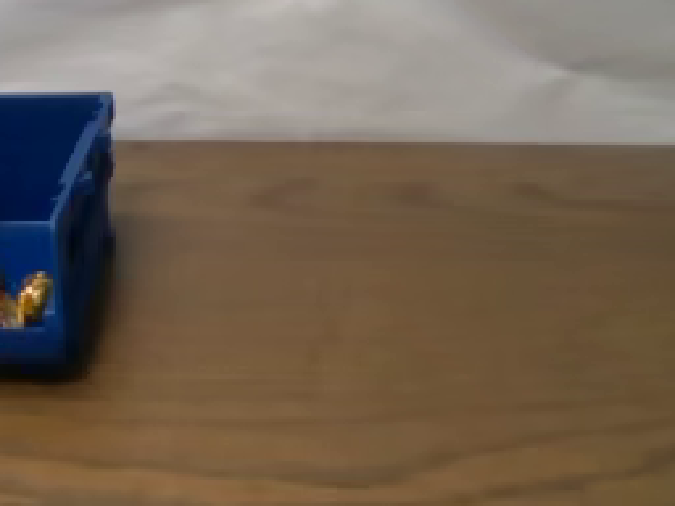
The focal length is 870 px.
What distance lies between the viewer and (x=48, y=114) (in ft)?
1.50

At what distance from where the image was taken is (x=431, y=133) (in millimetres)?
633

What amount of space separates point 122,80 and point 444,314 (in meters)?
0.28

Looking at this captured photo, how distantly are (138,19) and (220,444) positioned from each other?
1.052 feet

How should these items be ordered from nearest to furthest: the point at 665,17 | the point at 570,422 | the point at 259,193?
the point at 570,422
the point at 259,193
the point at 665,17

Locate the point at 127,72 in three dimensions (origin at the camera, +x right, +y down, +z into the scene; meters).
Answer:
(-0.143, -0.123, 0.574)

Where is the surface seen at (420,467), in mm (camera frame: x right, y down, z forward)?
(31, 85, 351)

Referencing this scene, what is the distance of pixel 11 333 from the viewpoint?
1.157 feet

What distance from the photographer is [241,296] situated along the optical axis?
446 mm

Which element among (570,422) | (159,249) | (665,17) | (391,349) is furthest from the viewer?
(665,17)

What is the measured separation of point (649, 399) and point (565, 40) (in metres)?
0.30

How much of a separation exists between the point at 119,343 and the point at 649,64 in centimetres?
42.2

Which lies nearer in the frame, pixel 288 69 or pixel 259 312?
pixel 259 312

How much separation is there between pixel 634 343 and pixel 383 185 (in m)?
0.19

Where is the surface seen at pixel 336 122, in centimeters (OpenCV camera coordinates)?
(-0.3, -9.2, 61.8)

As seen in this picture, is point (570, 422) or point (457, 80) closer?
point (570, 422)

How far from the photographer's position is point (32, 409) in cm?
35.8

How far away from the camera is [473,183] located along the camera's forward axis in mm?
581

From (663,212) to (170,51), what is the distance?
325 mm

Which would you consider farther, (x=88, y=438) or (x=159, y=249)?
(x=159, y=249)

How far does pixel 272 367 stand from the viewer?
39.8 centimetres

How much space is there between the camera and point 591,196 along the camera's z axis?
57.1cm

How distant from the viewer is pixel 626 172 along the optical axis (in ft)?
1.99
